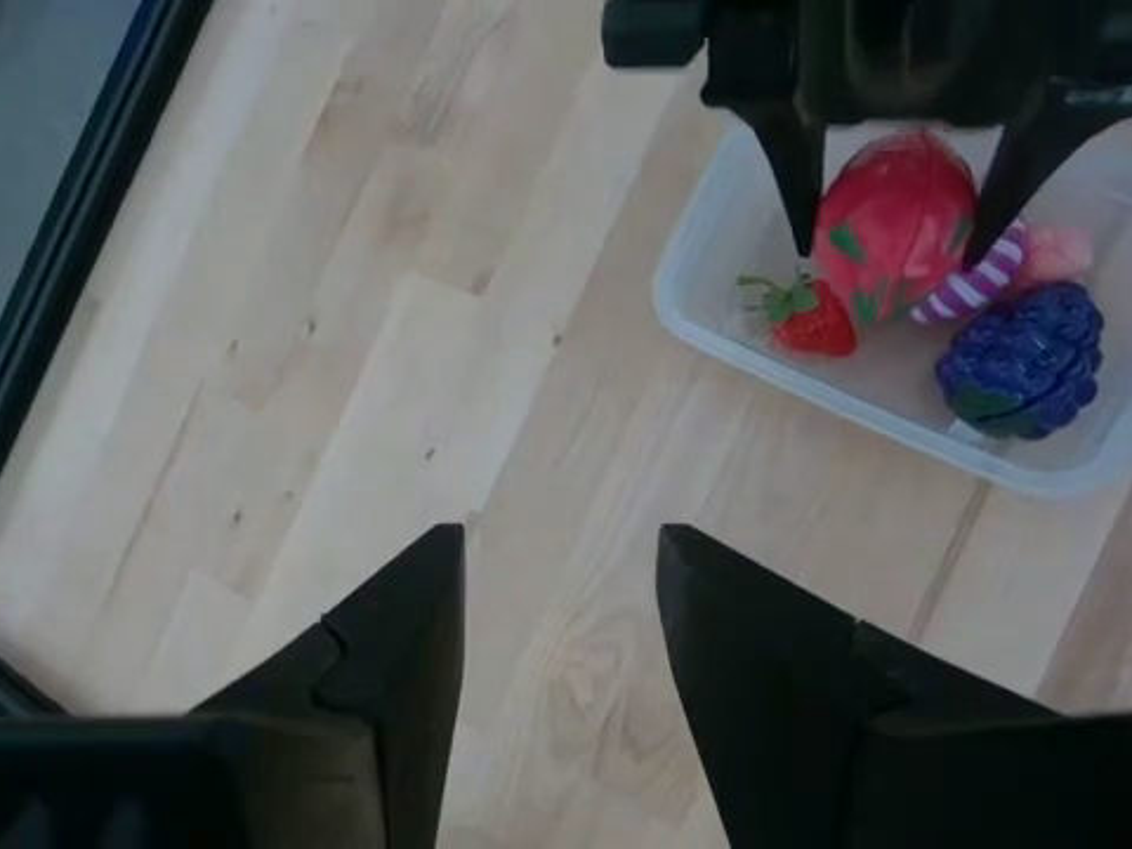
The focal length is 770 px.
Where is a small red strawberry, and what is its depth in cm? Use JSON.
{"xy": [803, 307], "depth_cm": 30.9}
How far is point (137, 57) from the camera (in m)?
0.455
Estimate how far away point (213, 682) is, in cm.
40.6
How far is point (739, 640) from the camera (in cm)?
7.8
